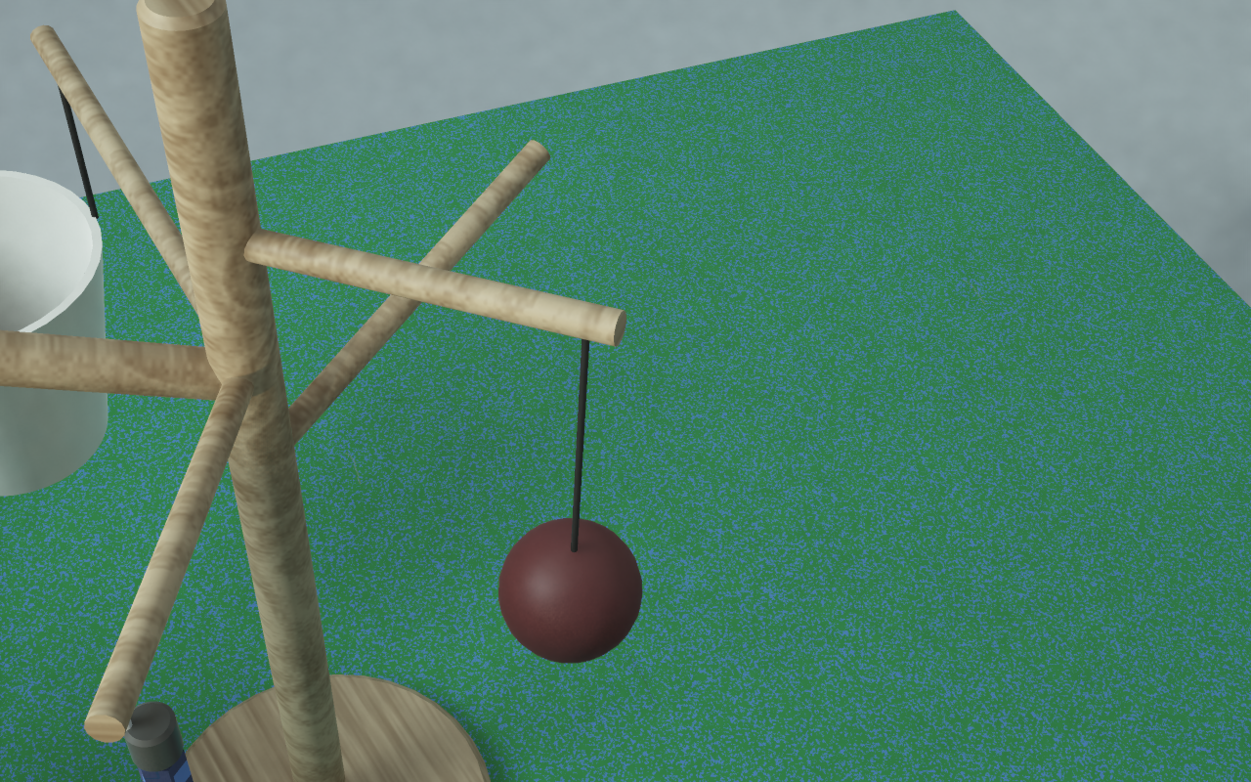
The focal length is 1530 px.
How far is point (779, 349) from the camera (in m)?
0.788
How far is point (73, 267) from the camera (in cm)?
52.8
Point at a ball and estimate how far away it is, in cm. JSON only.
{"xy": [570, 591], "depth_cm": 40.4}
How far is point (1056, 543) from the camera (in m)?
0.712
